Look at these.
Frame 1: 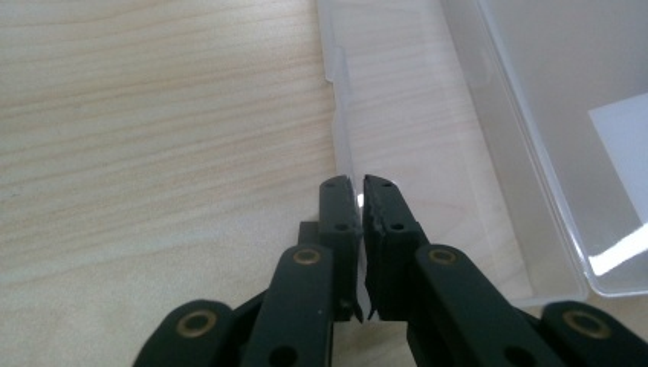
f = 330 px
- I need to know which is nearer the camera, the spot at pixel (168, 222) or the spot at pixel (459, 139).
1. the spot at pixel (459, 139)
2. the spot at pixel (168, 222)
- 2
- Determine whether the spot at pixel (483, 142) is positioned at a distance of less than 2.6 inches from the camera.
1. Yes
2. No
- 2
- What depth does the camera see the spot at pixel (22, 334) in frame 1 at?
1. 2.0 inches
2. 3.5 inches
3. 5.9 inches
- 2
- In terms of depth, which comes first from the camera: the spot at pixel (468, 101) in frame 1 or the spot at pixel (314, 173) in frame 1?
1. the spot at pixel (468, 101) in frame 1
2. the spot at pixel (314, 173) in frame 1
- 2
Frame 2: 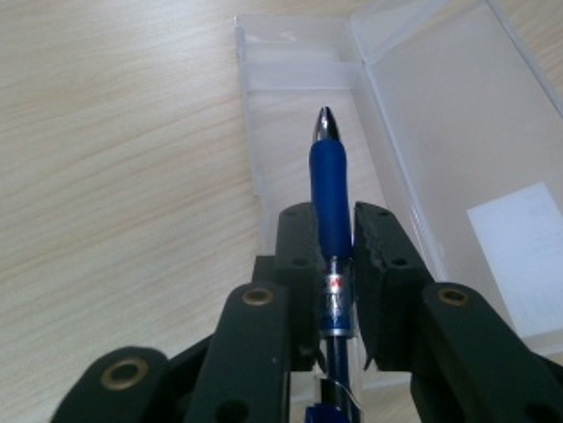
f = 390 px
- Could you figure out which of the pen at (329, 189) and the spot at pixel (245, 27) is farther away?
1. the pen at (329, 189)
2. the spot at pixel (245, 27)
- 2
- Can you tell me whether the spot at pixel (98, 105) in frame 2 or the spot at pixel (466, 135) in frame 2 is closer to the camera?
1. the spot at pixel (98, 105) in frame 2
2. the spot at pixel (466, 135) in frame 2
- 2
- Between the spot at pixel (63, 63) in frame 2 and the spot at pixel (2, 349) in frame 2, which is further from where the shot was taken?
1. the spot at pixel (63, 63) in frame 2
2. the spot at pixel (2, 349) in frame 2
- 1
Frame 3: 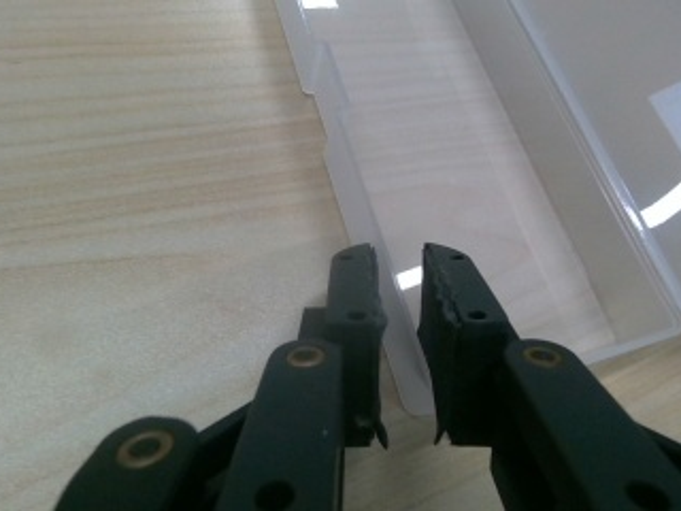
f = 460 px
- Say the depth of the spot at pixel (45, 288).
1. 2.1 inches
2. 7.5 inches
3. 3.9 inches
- 3
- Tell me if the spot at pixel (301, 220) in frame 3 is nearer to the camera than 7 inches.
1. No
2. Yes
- 2
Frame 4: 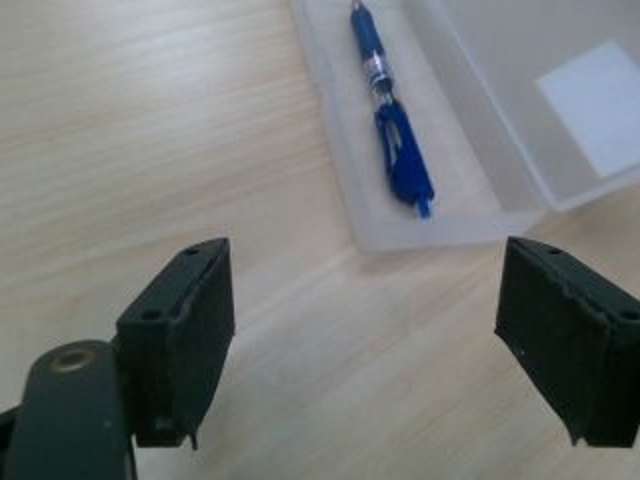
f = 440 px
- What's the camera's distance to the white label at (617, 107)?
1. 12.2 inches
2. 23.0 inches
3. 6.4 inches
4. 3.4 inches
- 3
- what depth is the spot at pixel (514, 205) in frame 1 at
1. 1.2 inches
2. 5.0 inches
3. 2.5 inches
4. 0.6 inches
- 2
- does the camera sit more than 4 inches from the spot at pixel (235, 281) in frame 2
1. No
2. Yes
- 2
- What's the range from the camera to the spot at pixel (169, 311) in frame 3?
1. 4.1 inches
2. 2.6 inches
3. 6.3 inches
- 1
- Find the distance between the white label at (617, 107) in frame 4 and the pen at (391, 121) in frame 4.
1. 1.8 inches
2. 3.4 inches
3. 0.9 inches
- 2
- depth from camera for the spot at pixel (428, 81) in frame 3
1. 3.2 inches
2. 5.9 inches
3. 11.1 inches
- 2
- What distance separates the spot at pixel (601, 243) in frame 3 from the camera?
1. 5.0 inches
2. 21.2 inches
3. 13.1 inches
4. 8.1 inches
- 1
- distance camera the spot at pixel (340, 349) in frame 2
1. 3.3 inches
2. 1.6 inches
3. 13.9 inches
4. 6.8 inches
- 1
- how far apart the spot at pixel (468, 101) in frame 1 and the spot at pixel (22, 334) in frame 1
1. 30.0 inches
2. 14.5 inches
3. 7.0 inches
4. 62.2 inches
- 3
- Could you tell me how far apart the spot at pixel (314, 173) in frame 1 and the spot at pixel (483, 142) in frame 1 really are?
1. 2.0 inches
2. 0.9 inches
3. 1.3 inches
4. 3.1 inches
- 4
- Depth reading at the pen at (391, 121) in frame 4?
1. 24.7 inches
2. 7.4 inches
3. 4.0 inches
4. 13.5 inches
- 2
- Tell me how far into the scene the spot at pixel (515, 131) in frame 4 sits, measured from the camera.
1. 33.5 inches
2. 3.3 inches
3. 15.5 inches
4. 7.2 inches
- 4
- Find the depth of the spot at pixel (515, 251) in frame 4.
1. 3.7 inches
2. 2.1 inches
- 1
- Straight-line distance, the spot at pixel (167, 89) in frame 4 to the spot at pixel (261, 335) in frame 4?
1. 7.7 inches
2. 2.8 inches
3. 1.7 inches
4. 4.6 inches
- 4
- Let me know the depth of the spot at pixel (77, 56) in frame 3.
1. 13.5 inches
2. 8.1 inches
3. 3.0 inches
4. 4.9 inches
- 4
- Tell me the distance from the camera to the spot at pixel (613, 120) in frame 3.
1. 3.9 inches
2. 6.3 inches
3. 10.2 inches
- 2
